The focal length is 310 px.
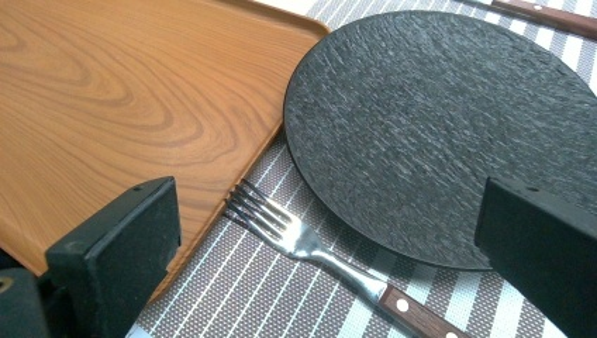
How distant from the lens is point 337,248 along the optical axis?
0.184 m

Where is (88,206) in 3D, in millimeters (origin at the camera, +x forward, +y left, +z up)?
(202, 140, -25)

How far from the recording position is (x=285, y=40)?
0.274 meters

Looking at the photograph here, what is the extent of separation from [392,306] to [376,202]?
0.183ft

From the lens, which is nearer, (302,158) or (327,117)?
(302,158)

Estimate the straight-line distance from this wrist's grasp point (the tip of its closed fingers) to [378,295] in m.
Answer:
0.087

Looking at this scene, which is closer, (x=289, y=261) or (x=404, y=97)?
(x=289, y=261)

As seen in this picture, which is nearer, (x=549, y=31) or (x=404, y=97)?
(x=404, y=97)

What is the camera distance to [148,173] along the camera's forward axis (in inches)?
8.34

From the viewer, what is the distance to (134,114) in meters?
0.238

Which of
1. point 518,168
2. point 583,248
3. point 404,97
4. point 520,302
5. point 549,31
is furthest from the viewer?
point 549,31

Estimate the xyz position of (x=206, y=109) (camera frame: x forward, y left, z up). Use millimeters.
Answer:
(239, 71, 46)

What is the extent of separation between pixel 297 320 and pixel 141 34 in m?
0.281

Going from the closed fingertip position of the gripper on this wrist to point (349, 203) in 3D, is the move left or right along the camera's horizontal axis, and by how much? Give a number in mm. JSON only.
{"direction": "right", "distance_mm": 21}

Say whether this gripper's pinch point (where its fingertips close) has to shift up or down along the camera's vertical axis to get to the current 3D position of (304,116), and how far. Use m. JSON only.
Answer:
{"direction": "up", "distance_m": 0.042}

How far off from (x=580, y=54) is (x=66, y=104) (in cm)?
42.4

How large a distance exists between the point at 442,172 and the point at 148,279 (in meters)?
0.175

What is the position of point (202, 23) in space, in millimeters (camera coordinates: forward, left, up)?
(290, 91, 138)

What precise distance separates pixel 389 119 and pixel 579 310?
6.42 inches

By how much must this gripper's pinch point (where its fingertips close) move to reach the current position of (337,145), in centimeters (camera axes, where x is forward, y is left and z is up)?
(8.7, -1.7, 2.1)

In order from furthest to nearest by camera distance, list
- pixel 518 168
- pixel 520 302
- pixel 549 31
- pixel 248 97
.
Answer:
1. pixel 549 31
2. pixel 248 97
3. pixel 518 168
4. pixel 520 302

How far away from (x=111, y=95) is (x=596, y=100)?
0.352m

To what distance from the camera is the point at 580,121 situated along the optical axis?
19.7 centimetres

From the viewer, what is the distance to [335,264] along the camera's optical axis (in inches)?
6.94

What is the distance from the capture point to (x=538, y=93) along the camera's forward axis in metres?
0.213

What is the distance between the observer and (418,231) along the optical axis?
0.168 meters

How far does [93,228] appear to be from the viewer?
0.063 meters
